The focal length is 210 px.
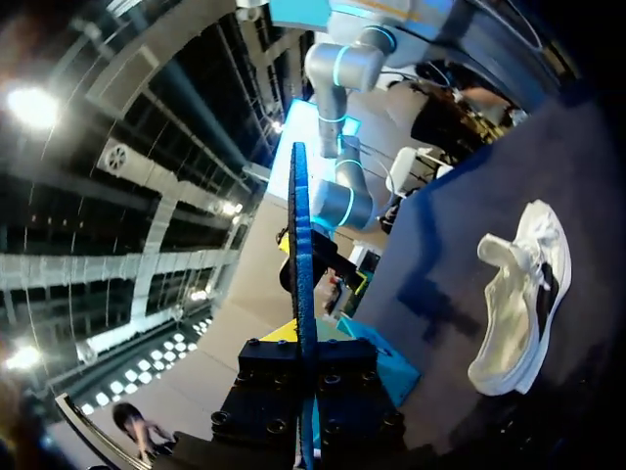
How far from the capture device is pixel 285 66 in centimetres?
425.0

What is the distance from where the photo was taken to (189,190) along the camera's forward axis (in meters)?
3.875

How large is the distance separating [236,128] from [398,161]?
14.431 feet

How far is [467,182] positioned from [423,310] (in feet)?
1.309

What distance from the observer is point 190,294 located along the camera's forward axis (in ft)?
17.605

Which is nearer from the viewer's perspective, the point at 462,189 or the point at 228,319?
the point at 462,189

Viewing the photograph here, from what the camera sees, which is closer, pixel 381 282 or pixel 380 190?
pixel 381 282

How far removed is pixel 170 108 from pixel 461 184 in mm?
4292

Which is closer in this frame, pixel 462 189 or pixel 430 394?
pixel 430 394

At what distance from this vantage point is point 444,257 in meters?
0.482

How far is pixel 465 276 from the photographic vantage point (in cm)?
36.5

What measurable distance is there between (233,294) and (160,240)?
249.6 centimetres

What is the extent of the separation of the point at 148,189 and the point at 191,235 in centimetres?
191.7

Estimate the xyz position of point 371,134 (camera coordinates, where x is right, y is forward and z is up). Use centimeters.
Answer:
(72.2, 217.2, 125.7)

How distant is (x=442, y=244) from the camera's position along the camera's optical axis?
51.6 cm

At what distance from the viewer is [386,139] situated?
7.104 ft

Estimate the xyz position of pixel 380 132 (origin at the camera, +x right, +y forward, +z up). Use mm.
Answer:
(852, 2169, 1301)

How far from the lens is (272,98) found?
480.6 centimetres

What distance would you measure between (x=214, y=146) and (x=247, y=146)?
1.231m

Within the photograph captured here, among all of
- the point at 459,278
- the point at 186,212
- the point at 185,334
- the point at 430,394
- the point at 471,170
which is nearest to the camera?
the point at 430,394

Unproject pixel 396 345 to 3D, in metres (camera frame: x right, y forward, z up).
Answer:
(0.247, 0.503, -0.302)

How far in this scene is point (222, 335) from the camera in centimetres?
223.1

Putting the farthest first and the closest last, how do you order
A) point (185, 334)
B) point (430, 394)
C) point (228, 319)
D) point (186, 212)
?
1. point (185, 334)
2. point (186, 212)
3. point (228, 319)
4. point (430, 394)
